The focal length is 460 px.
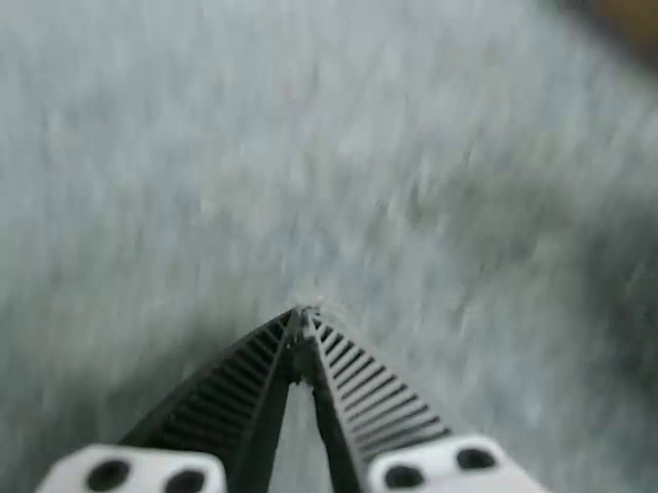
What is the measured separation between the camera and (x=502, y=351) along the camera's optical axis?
0.164 meters

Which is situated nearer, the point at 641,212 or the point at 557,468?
the point at 557,468

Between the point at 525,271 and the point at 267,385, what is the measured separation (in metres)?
0.121

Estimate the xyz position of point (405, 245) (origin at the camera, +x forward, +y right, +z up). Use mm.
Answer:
(188, 31, 0)

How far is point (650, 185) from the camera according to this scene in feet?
0.630

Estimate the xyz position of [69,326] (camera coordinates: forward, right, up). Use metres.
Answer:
(0.183, -0.102, -0.031)

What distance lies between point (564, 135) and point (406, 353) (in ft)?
0.413

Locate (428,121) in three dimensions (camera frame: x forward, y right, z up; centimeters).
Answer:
(22.1, 4.7, 6.0)

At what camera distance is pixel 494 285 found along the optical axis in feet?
0.579

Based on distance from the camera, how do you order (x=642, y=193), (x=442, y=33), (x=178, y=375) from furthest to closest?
(x=442, y=33)
(x=642, y=193)
(x=178, y=375)

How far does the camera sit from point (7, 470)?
0.159m

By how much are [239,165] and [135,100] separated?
0.078m

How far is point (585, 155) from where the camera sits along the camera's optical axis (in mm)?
202

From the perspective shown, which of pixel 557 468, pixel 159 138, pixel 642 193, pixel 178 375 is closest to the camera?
pixel 557 468

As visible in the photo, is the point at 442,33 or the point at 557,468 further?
the point at 442,33

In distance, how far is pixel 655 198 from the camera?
0.189m

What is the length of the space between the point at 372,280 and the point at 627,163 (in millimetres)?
122

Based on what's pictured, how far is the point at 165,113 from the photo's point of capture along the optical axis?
239 mm

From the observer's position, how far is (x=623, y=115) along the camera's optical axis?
0.697ft

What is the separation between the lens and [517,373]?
0.160 meters

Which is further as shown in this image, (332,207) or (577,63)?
(577,63)

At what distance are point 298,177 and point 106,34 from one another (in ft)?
0.553
